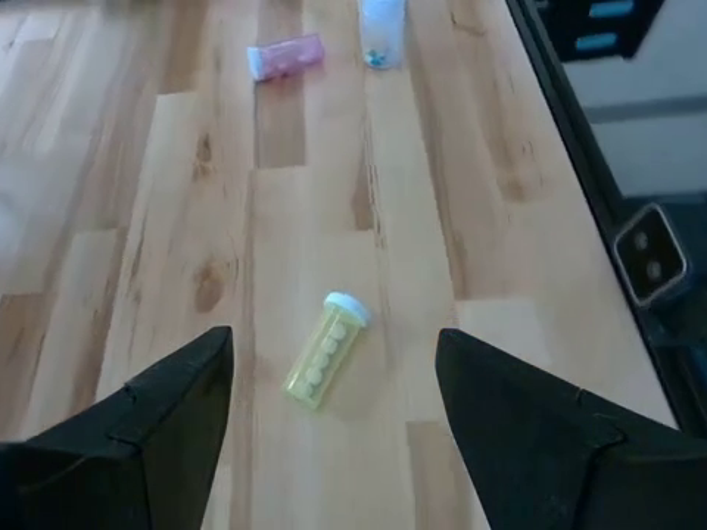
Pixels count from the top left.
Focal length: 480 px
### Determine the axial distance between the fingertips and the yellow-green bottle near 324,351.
In the pointing direction, the distance still to close between the jaws and the yellow-green bottle near 324,351 is 152 millimeters.

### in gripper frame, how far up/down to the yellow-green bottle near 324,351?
The TCP, moving up or down in gripper coordinates to center on the yellow-green bottle near 324,351, needs to go 86 millimeters down.

